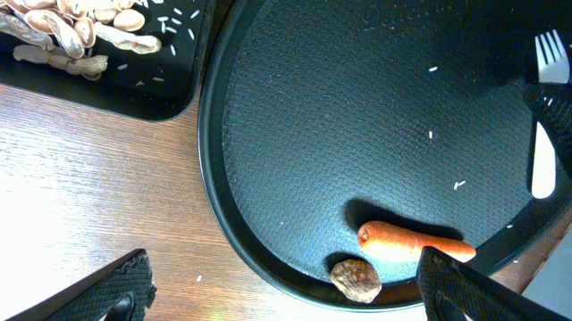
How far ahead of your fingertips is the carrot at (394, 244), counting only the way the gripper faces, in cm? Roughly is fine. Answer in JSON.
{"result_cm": 13}
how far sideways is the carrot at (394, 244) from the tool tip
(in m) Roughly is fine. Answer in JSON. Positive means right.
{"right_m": 0.10}
